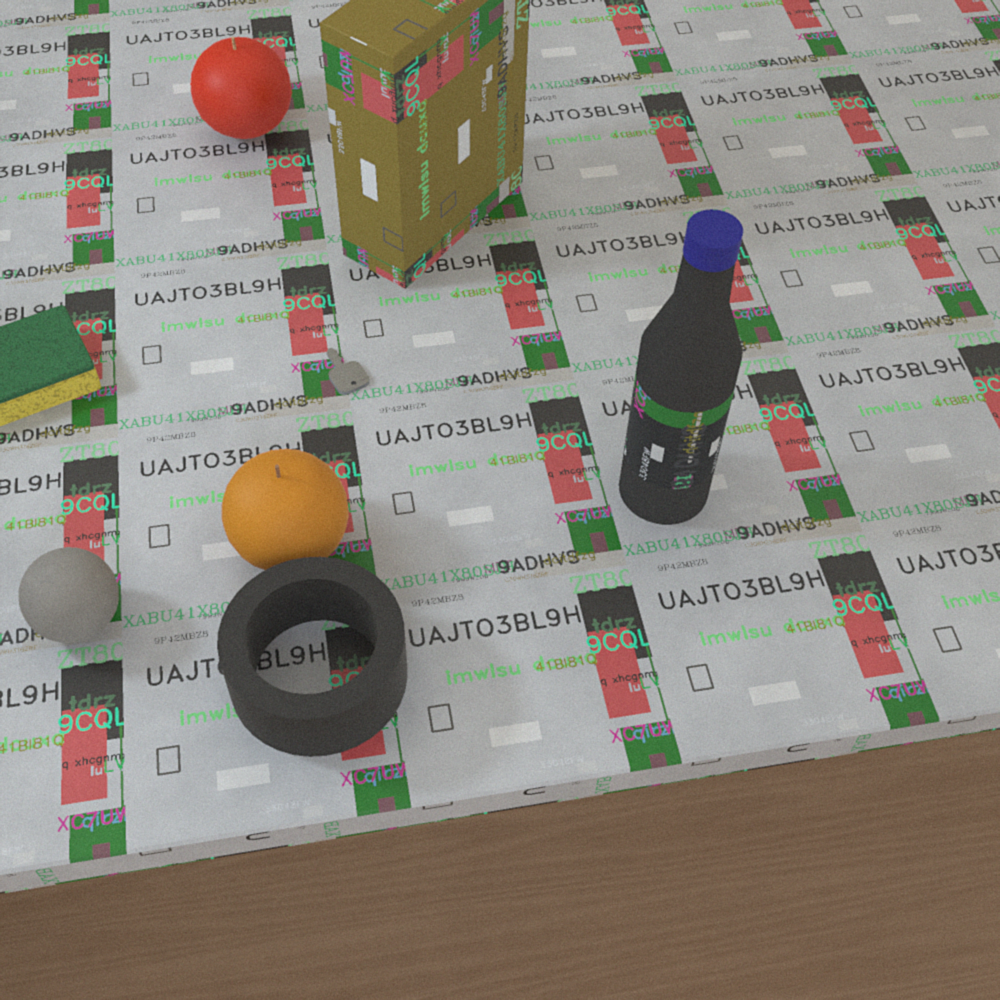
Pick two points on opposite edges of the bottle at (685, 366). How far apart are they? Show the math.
Real span ~ 5.7 cm
Opposite edges: (638, 358), (737, 375)
Span in the image = sqrt((737 - 638)**2 + (375 - 358)**2) = 100 px
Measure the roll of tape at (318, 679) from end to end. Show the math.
Real span ~ 11.6 cm
Opposite edges: (295, 559), (333, 753)
Span in the image = sqrt((333 - 295)**2 + (753 - 559)**2) = 198 px
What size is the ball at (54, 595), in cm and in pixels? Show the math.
Real span ~ 5.6 cm
Opposite edges: (19, 595), (118, 595)
Span in the image = 118 - 19 = 99 px
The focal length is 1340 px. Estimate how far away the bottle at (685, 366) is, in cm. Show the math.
Depth = focal length * real span / span in the image = 1340 * 5.7 / 100 = 76.4 cm
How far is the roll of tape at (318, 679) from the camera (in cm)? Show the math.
Depth = focal length * real span / span in the image = 1340 * 11.6 / 198 = 78.5 cm
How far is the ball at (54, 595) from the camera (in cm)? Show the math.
Depth = focal length * real span / span in the image = 1340 * 5.6 / 99 = 75.8 cm
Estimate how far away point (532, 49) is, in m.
1.173
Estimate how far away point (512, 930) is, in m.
1.573
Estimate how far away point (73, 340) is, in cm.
92.6
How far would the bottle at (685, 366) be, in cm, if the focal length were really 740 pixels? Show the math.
Depth = focal length * real span / span in the image = 740 * 5.7 / 100 = 42.2 cm
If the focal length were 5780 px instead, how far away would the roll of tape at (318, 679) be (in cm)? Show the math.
Depth = focal length * real span / span in the image = 5780 * 11.6 / 198 = 338.6 cm
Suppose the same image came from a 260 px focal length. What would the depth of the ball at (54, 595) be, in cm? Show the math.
Depth = focal length * real span / span in the image = 260 * 5.6 / 99 = 14.7 cm
